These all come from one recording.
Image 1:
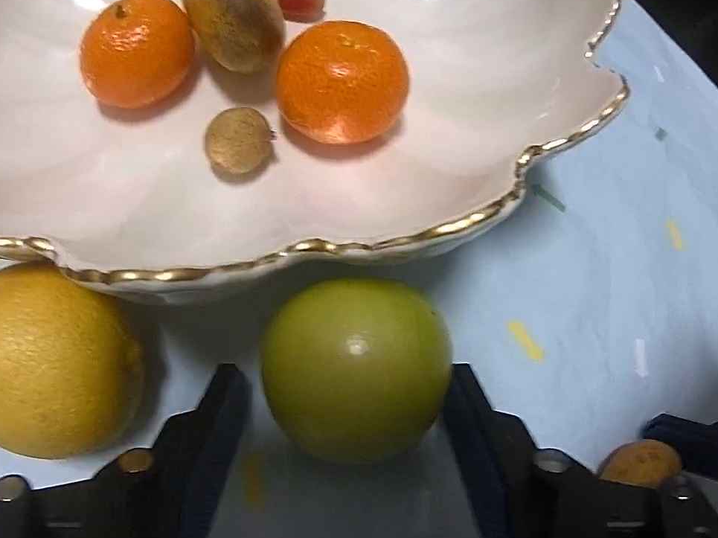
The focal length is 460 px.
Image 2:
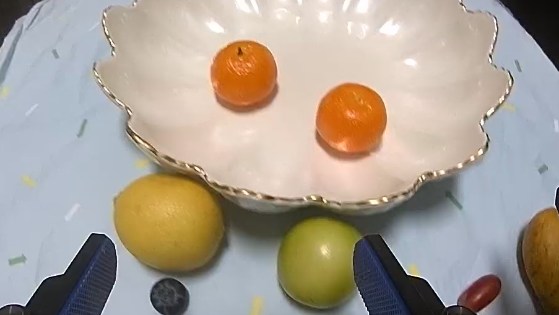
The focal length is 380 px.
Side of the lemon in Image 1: left.
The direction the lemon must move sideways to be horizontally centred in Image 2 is right.
